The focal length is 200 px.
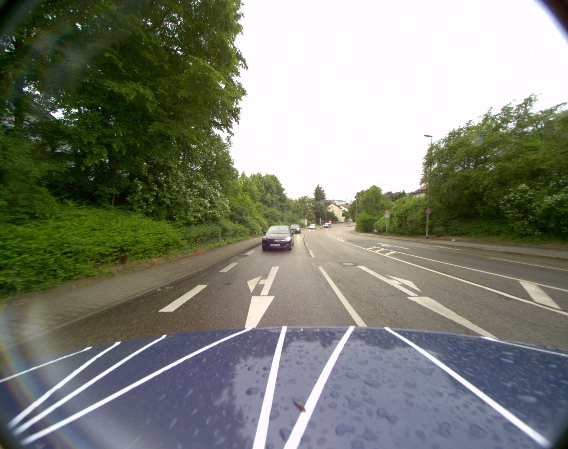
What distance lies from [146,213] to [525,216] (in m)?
21.6

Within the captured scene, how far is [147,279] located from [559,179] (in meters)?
20.7

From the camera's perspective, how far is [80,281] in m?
4.89

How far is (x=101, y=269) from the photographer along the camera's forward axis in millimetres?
5606

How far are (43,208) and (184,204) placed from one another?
4784 mm

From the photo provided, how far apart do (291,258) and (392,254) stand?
5.31 metres

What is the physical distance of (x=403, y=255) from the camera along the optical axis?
32.8 feet

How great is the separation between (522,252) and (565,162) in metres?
4.86

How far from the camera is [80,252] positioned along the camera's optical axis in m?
4.97

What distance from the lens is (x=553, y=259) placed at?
360 inches

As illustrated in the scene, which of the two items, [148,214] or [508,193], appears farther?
[508,193]

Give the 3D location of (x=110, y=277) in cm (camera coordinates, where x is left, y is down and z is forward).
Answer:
(465, 135, 532)

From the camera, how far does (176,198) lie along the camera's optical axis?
9504 mm

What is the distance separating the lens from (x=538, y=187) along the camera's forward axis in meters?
11.4

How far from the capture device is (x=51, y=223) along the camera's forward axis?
5.14 m

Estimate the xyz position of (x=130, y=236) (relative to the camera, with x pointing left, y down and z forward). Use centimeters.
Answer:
(504, 32, 648)

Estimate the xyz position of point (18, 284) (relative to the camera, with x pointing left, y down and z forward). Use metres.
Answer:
(5.06, 1.10, 3.78)

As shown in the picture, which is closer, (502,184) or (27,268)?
(27,268)

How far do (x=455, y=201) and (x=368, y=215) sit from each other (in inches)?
1076

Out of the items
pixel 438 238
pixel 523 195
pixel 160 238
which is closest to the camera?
pixel 160 238

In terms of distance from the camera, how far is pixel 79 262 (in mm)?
4838

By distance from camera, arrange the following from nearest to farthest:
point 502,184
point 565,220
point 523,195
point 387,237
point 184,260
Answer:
point 184,260
point 565,220
point 523,195
point 502,184
point 387,237

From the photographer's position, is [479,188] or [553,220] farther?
[479,188]
